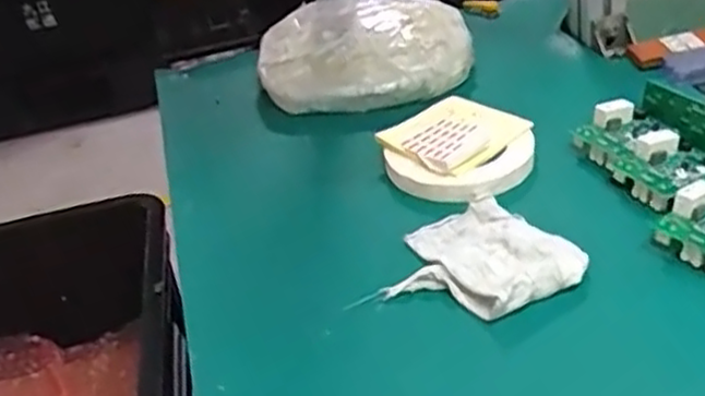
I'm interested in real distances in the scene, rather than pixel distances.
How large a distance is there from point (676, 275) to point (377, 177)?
239 millimetres

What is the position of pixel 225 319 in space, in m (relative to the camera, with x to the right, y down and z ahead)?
(-0.079, 0.075, 0.508)

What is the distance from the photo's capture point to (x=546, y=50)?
76.4cm

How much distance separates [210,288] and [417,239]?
0.14m

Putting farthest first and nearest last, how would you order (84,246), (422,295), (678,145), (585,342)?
(84,246) > (678,145) > (422,295) > (585,342)

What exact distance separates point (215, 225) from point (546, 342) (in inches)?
10.13

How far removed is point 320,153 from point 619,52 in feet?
0.97

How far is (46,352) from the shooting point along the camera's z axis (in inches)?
35.34

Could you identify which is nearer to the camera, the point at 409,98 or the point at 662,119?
the point at 662,119

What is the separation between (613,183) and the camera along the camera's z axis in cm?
56.8

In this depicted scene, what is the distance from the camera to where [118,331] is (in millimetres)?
904

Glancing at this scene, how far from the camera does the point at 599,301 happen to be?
0.48 meters

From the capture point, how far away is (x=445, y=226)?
553 millimetres

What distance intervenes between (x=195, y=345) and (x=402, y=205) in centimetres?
18.6

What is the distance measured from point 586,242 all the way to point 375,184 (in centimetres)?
17.4

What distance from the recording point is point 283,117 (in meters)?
0.72

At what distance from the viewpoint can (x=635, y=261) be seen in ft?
1.66

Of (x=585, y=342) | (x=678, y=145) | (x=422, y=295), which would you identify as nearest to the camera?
(x=585, y=342)

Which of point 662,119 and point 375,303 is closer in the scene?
point 375,303

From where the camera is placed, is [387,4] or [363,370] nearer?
[363,370]

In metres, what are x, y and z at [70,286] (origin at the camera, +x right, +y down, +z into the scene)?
(-0.297, 0.093, 0.872)

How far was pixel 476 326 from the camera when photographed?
476 mm

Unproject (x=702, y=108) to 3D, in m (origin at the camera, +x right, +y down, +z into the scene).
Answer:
(0.261, -0.066, 0.581)
